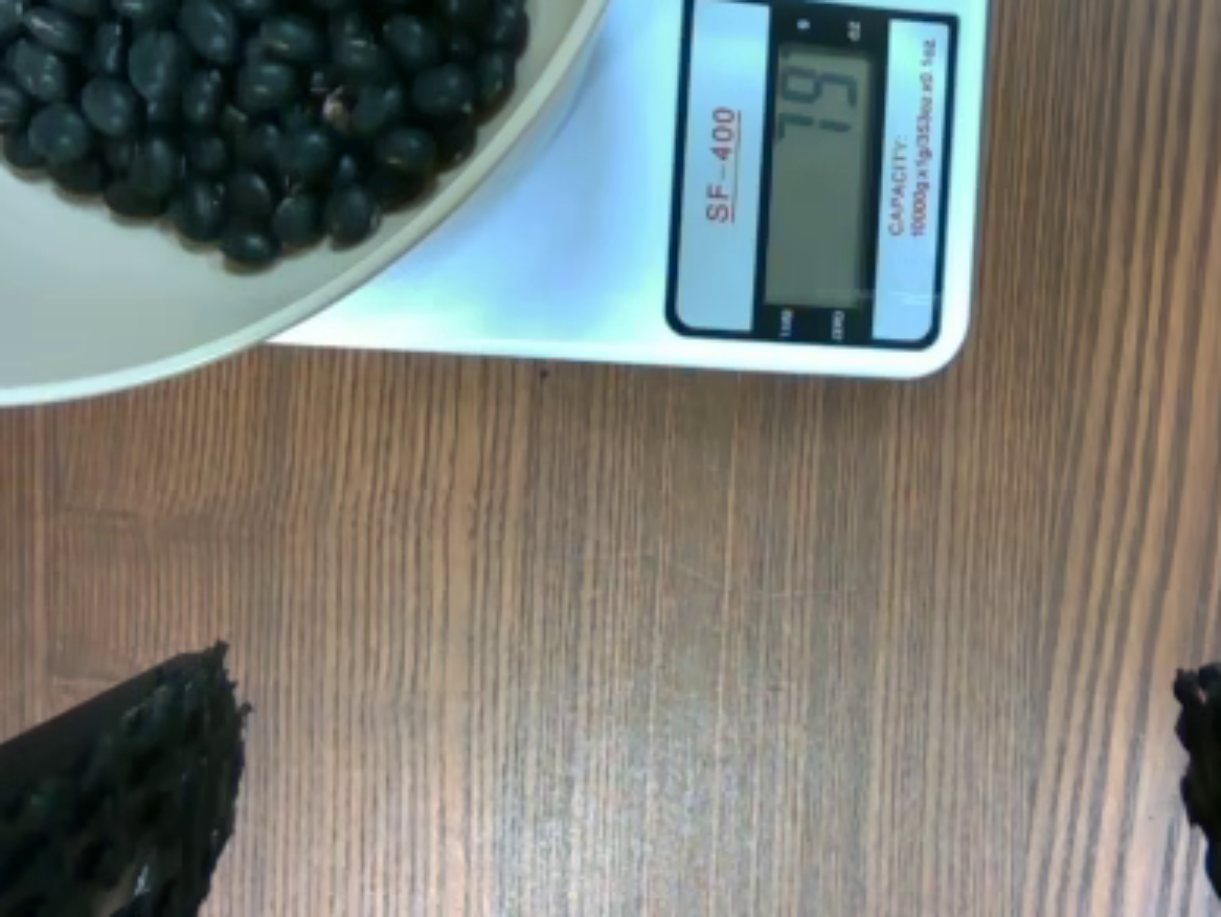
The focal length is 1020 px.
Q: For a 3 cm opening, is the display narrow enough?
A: yes
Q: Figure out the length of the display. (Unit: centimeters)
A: about 5.1 cm
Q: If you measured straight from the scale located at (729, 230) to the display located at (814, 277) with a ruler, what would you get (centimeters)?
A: about 1.9 cm
